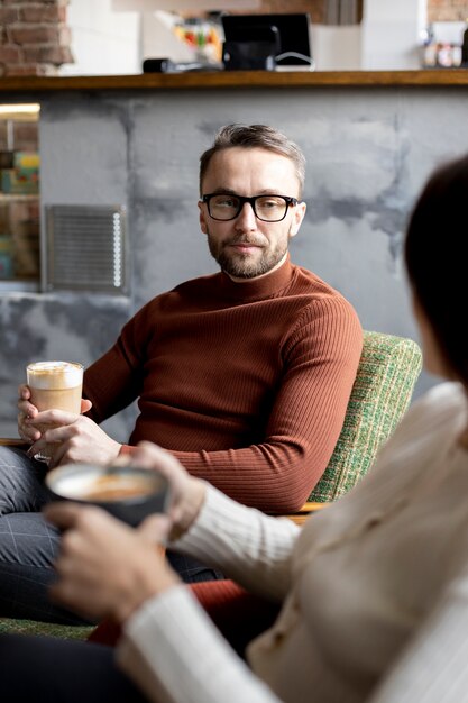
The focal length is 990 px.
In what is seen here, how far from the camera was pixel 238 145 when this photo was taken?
2238 mm

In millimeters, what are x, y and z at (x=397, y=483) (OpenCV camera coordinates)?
(196, 158, 1181)

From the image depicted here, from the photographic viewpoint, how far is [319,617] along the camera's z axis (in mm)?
1054

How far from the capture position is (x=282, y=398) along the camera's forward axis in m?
1.95

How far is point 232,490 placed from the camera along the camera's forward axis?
1886 millimetres

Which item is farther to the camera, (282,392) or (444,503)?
(282,392)

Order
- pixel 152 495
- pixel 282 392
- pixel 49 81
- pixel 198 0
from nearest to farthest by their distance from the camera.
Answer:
1. pixel 152 495
2. pixel 282 392
3. pixel 49 81
4. pixel 198 0

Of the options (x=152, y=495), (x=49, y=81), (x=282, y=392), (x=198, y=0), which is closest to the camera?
(x=152, y=495)

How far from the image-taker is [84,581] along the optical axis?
2.97 ft

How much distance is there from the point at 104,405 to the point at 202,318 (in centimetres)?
37

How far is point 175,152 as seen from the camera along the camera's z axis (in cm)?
381

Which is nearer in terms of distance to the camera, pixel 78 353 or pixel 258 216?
pixel 258 216

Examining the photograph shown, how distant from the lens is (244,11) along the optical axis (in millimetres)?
9758

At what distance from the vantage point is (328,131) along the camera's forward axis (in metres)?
3.66

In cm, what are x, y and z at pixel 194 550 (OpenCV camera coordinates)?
(-5, 27, 132)

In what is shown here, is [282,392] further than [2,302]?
No

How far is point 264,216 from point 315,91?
1.56m

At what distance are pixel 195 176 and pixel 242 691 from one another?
308 centimetres

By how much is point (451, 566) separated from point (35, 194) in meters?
3.39

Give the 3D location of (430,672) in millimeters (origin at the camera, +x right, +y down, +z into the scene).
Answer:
(173, 282, 867)

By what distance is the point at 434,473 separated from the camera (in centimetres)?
113

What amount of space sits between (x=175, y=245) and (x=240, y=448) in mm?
1954

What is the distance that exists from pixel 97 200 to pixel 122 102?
15.5 inches
